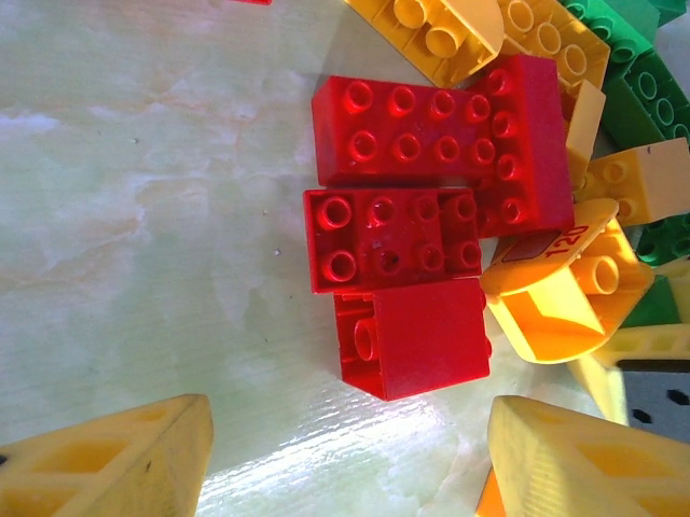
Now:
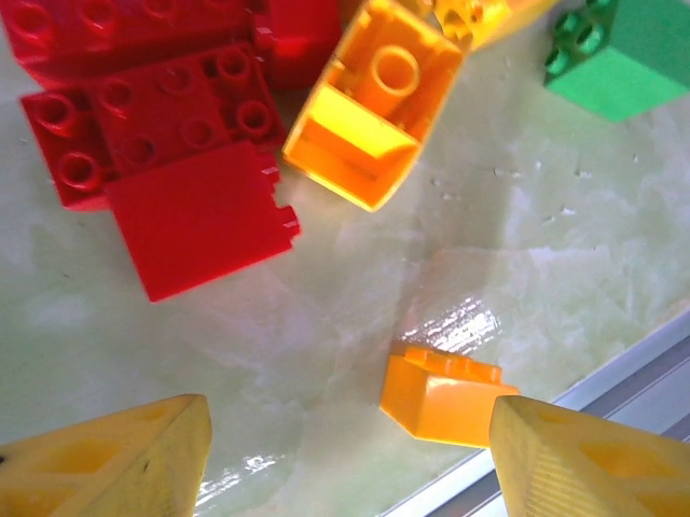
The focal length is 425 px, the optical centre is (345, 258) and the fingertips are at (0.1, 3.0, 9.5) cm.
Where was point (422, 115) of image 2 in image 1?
[611, 314]
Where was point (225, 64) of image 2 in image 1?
[460, 205]
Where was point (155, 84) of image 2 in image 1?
[408, 208]
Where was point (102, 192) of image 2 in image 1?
[349, 286]
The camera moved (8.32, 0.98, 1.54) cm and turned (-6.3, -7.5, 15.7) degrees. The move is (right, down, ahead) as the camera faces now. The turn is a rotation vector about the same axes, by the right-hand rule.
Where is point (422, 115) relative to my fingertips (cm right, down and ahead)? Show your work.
In image 1: (611, 314)
Lens distortion: small
With the camera's turn undone = (611, 314) rotated by (6.3, 7.5, -15.7) degrees = (695, 181)
Shift in x = 695 - 422 = 273 px
Pixels from centre = 695 - 345 = 350 px
Depth = (focal length · move right - pixels from centre · move ahead) / shift = (425 · 8.32 - 350 · 1.54) / 273 = (3536 - 539) / 273 = 2997 / 273 = 11.0 cm
Right of the camera = (x - centre x) · depth / focal length = (422 - 345) · 11.0 / 425 = 2.0 cm
Down from the camera = (y - centre y) · depth / focal length = (115 - 258) · 11.0 / 425 = -3.7 cm
From the fingertips = (right, down, depth) - fingertips = (2.0, -3.7, 11.0) - (0.1, 3.0, 9.5) = (1.9, -6.7, 1.5) cm
Between the fingers? no
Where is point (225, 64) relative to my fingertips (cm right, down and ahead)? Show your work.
In image 1: (460, 205)
Lens distortion: small
With the camera's turn undone = (460, 205) rotated by (6.3, 7.5, -15.7) degrees = (498, 114)
Shift in x = 498 - 225 = 273 px
Pixels from centre = 498 - 345 = 153 px
Depth = (focal length · move right - pixels from centre · move ahead) / shift = (425 · 8.32 - 153 · 1.54) / 273 = (3536 - 235.62) / 273 = 3300.38 / 273 = 12.1 cm
Right of the camera = (x - centre x) · depth / focal length = (225 - 345) · 12.1 / 425 = -3.4 cm
Down from the camera = (y - centre y) · depth / focal length = (64 - 258) · 12.1 / 425 = -5.5 cm
From the fingertips = (right, down, depth) - fingertips = (-3.4, -5.5, 12.1) - (0.1, 3.0, 9.5) = (-3.5, -8.5, 2.6) cm
Between the fingers? no
